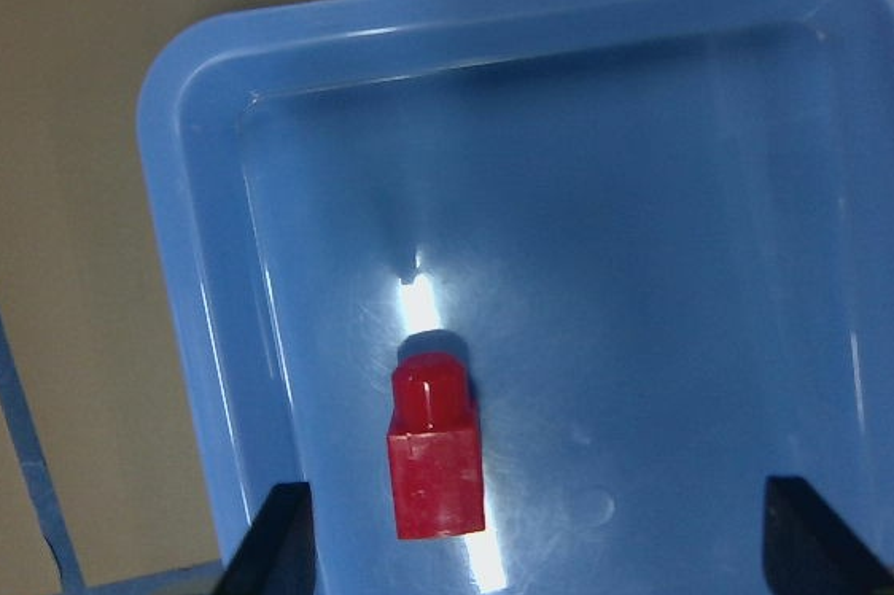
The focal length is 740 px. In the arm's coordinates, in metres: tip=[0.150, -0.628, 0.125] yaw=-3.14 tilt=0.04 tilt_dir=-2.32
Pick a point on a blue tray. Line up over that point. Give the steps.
Blue tray: at (657, 178)
Going straight down, the gripper lands at: (503, 358)
Offset right in the image ≈ 0.057 m
Offset up in the image ≈ 0.066 m
Image right, in the arm's axes = (cos(yaw), sin(yaw)) = (cos(-3.14), sin(-3.14)) = (-1.000, -0.002)
Image up, in the arm's axes = (-sin(yaw), cos(yaw)) = (0.002, -1.000)
Move = offset right * image right + offset up * image up = 0.057 * (-1.000, -0.002) + 0.066 * (0.002, -1.000) = (-0.057, -0.066) m
Goal = tip + move = (0.150, -0.628) + (-0.057, -0.066) = (0.093, -0.694) m
Length of the move = sqrt((-0.057)^2 + (-0.066)^2) = 0.087 m
Lined up already (within 0.02 m)? 0.087 >= 0.02, so no
